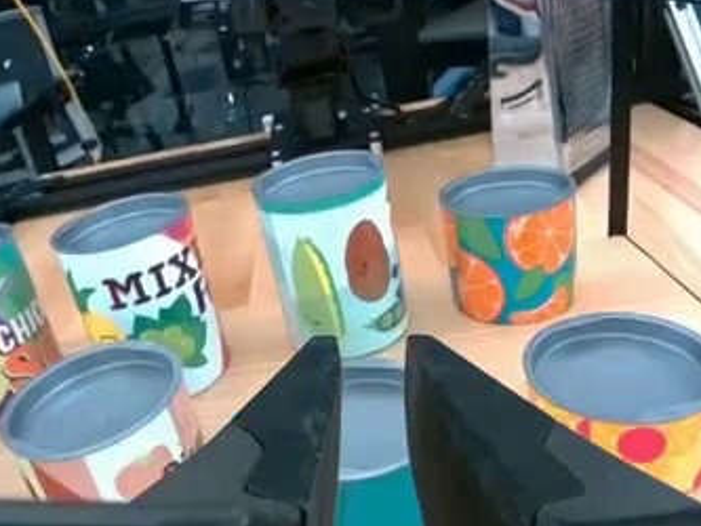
(1) Does nudging the colourful label at pixel [512, 253] on its left side, as the camera sees it, move it closer or farther, relative to the can at pixel [321, 196]?
Solution: farther
(2) Project the centers of the colourful label at pixel [512, 253] and the can at pixel [321, 196] onto the image's horizontal axis. Which end of the resulting interval, left or right, comes from the colourful label at pixel [512, 253]?
Solution: right
